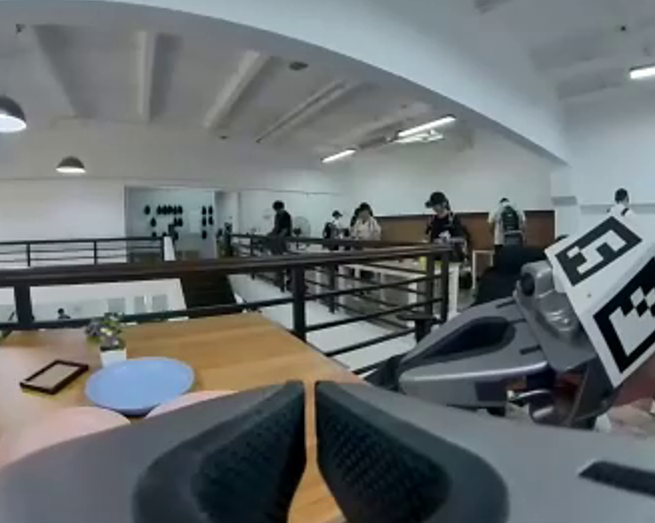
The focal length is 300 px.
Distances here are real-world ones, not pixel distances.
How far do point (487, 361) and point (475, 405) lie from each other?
0.030m

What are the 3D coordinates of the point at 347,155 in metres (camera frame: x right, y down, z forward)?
(0.413, -2.091, 5.729)

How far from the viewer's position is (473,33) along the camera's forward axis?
2.337 metres

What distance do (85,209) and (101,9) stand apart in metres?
5.087

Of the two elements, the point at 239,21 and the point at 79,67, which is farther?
the point at 79,67

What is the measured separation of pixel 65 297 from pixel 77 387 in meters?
5.060

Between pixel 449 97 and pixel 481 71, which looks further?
pixel 481 71

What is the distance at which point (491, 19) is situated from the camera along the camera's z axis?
2465 millimetres

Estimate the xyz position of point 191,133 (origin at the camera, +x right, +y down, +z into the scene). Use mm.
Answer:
(-2645, -2498, 5226)

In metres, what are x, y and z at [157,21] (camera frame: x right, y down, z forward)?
(-0.781, -1.118, 1.029)

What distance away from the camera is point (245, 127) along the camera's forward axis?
216.00 inches

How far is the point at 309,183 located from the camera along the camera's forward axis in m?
5.805

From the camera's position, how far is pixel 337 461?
0.312 feet

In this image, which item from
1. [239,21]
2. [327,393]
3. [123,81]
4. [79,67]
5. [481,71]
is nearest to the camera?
[327,393]

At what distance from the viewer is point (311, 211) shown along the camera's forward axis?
579.2cm

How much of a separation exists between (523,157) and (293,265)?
4843 mm

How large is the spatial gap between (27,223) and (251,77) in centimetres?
478.1

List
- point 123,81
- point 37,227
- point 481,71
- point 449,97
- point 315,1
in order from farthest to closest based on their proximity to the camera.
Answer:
point 37,227, point 123,81, point 481,71, point 449,97, point 315,1

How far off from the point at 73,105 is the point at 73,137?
0.682 m

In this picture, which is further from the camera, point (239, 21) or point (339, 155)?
point (339, 155)

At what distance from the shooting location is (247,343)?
37.36 inches

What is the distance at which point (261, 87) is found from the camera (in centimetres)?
421.2

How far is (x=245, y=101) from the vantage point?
4.614 meters
